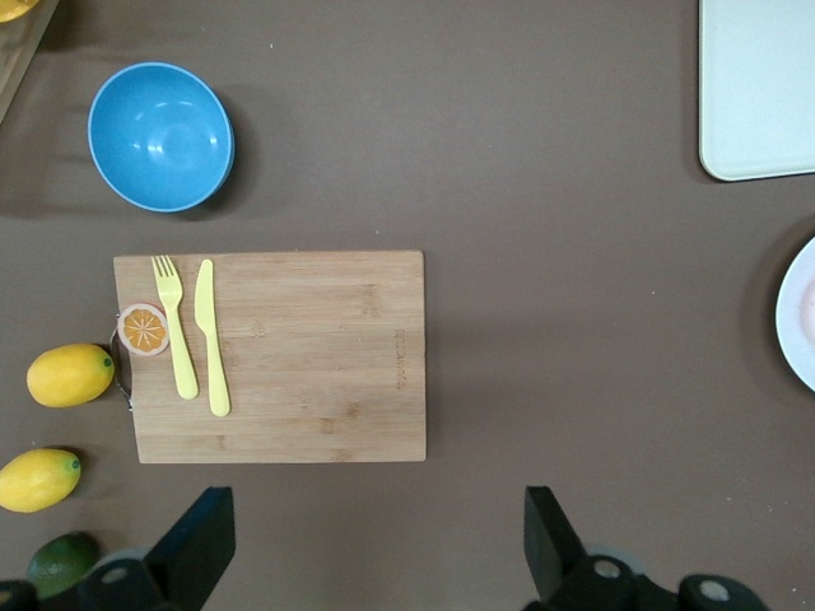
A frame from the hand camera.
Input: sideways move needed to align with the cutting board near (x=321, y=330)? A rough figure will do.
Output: Left 9 cm
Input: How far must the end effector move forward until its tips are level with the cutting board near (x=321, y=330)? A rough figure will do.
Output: ~37 cm
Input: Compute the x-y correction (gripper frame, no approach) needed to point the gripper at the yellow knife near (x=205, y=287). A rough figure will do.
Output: Left 21 cm, up 6 cm
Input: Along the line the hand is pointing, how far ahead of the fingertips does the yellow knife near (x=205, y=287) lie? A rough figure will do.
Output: ~36 cm
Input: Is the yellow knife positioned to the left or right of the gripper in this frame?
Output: Left
